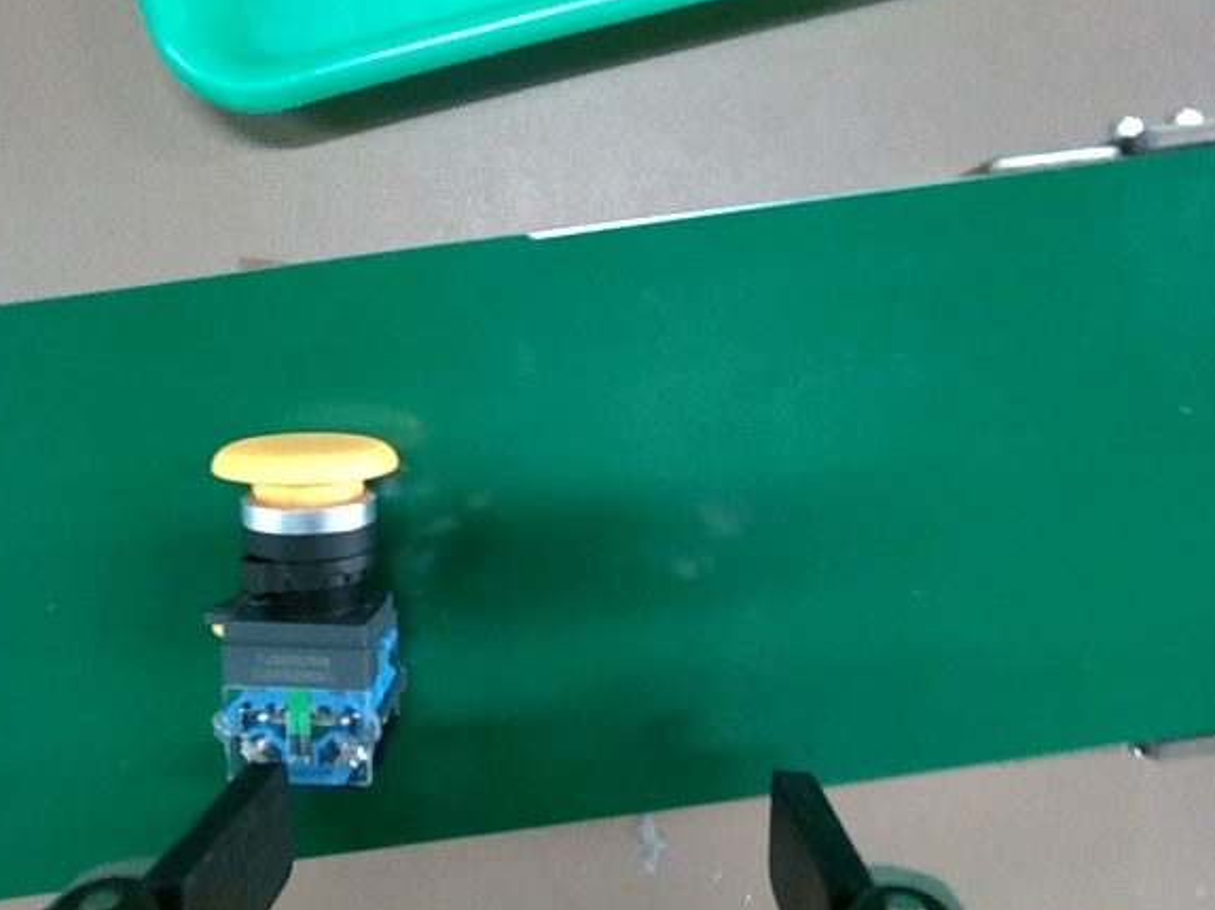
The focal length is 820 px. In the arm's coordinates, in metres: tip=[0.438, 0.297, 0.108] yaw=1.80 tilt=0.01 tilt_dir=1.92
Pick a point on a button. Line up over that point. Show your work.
Button: pixel (305, 619)
Where the gripper would land: (545, 709)
Gap right in the picture ≈ -0.049 m
Gap up in the picture ≈ 0.033 m
Picture right, in the arm's axes = (cos(yaw), sin(yaw)) = (cos(1.80), sin(1.80)) = (-0.227, 0.974)
Picture up, in the arm's axes = (-sin(yaw), cos(yaw)) = (-0.974, -0.227)
Move = gap right × picture right + gap up × picture up = -0.049 × (-0.227, 0.974) + 0.033 × (-0.974, -0.227) = (-0.021, -0.055) m
Goal = tip + move = (0.438, 0.297) + (-0.021, -0.055) = (0.417, 0.242) m
Length of the move = √((-0.021)² + (-0.055)²) = 0.059 m
Already lined up (within 0.02 m)? 0.059 ≥ 0.02, so no
